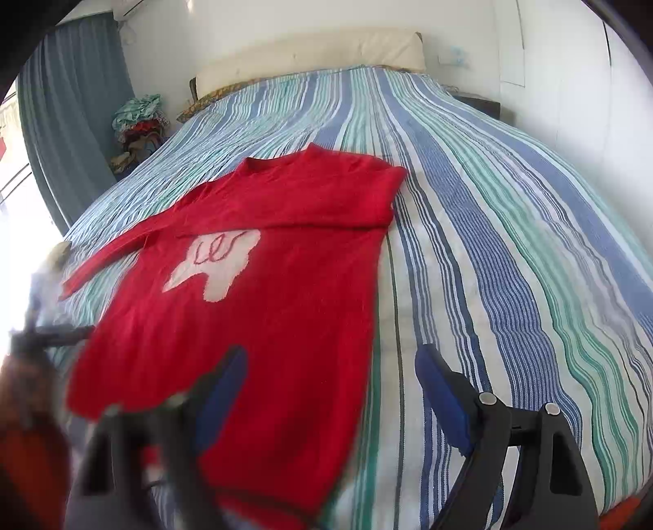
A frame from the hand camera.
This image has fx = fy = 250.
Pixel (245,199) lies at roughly 34 centimeters from the camera.
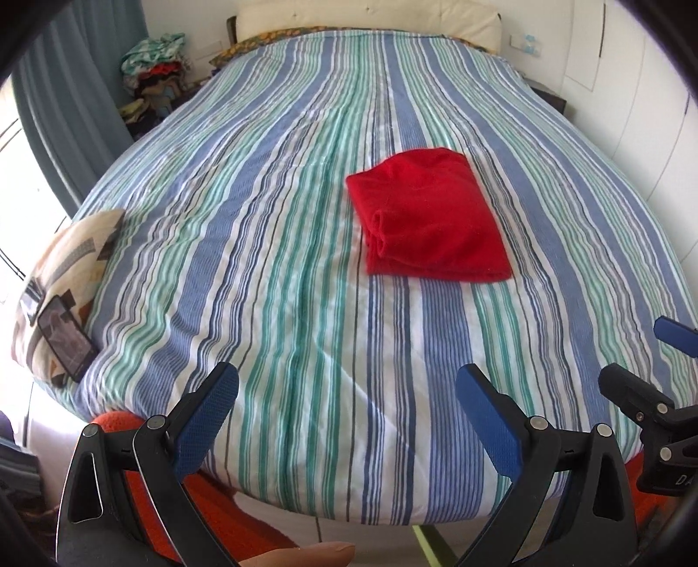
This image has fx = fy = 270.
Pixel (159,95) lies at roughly 133 centimeters from the camera.
